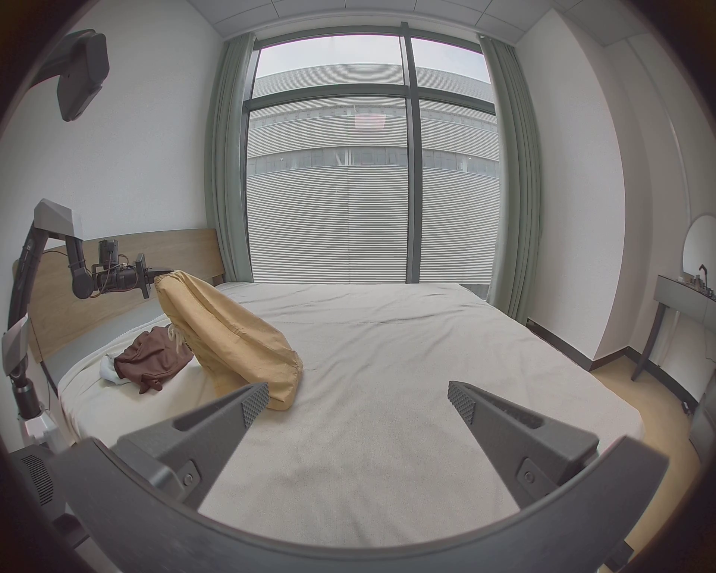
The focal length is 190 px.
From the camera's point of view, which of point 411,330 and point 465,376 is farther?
point 411,330

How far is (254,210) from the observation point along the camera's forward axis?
1.482 m

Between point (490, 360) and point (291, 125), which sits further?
point (291, 125)

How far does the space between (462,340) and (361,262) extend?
1083 millimetres

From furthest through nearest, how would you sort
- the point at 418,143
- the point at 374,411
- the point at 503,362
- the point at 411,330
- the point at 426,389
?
the point at 418,143 > the point at 411,330 > the point at 503,362 > the point at 426,389 > the point at 374,411

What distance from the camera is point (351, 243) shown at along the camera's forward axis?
155.5 cm

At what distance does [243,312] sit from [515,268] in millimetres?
1827

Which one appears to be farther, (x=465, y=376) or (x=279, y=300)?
(x=279, y=300)

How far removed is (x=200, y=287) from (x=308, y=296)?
0.775 meters

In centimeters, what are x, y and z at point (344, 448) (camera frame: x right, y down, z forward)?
(-2.5, 30.8, 30.3)

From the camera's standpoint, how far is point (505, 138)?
106.3 centimetres

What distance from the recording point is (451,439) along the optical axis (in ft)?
0.962

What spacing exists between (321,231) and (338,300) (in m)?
0.702

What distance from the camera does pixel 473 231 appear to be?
140.2 centimetres

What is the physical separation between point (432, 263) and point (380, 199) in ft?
2.188

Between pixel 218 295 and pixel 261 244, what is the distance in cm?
125.5

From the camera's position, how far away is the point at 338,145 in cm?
135.6

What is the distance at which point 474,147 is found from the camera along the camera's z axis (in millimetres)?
1236

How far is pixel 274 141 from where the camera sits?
1.337 m

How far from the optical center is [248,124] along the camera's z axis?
1.286m

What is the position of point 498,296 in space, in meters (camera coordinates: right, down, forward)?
(1.172, 0.079, 1.388)

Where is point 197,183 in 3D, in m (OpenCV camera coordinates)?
(-1.309, -0.847, 1.175)

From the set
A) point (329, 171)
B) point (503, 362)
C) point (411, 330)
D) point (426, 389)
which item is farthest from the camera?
point (329, 171)
